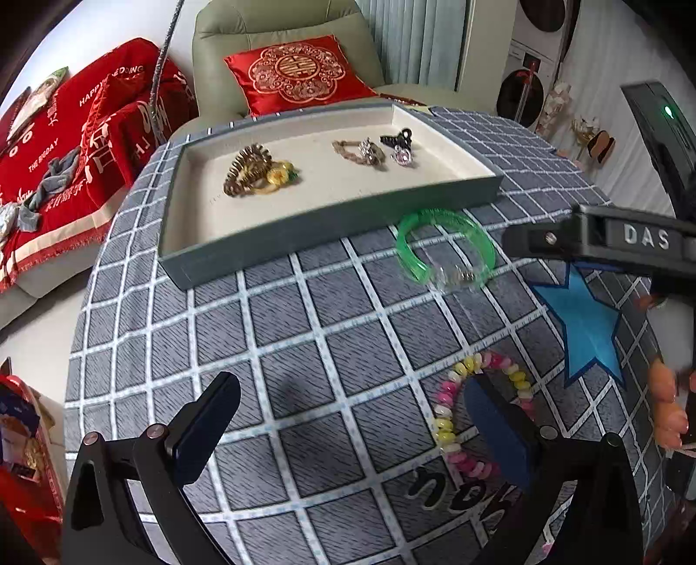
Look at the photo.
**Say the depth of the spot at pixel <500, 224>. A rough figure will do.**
Estimated at 21 centimetres.

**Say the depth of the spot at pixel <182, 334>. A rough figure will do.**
Estimated at 15 centimetres.

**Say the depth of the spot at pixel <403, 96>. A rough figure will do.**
Estimated at 69 centimetres.

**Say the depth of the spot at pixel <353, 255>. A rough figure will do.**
Estimated at 18 centimetres.

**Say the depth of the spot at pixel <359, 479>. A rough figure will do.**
Estimated at 11 centimetres.

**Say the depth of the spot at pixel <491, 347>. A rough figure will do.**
Estimated at 15 centimetres.

